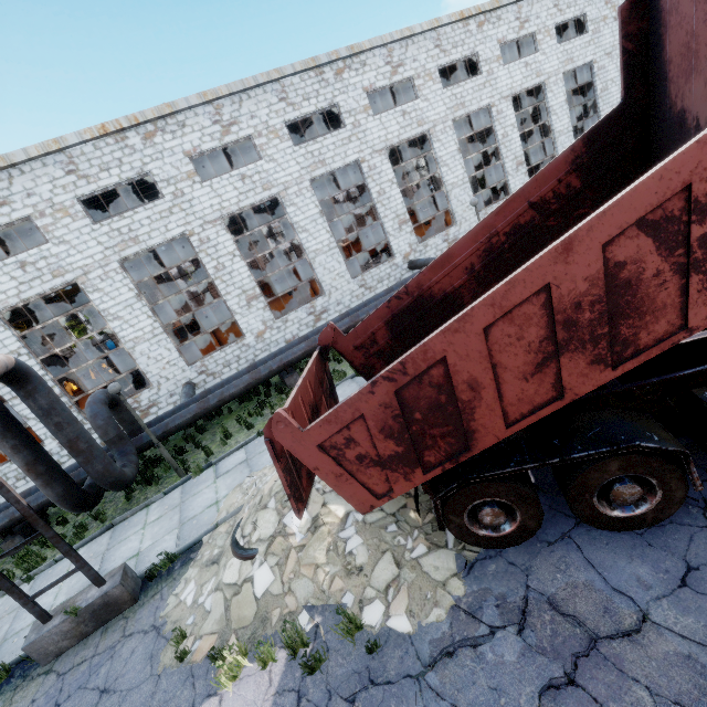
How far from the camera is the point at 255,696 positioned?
15.1ft

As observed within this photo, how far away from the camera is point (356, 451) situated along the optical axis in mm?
4336

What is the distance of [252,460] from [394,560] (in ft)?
19.4

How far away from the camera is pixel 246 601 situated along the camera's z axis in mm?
5672

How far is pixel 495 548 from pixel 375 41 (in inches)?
824

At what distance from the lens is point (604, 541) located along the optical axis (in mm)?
4480

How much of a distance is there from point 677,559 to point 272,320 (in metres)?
15.7

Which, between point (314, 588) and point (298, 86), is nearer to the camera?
point (314, 588)

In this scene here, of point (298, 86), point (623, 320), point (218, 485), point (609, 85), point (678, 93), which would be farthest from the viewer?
point (609, 85)

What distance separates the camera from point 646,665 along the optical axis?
3.42 m

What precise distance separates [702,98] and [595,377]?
11.6 feet

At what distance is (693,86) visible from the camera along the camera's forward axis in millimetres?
4078

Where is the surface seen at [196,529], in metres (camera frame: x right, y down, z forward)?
(-3.68, 4.12, 8.26)

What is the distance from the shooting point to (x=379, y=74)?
17.2 meters

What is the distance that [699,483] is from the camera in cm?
396

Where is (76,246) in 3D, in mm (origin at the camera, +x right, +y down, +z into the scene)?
(-10721, -4130, 13695)

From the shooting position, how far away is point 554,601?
4.15 m

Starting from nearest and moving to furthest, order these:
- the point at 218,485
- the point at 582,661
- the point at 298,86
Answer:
the point at 582,661 → the point at 218,485 → the point at 298,86

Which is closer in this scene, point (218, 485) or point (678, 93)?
point (678, 93)

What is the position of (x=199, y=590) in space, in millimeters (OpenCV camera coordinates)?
(-2835, 4360, 6504)

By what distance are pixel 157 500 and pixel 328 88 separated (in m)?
18.2

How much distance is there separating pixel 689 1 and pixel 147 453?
56.5 feet

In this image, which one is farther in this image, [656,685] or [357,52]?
[357,52]
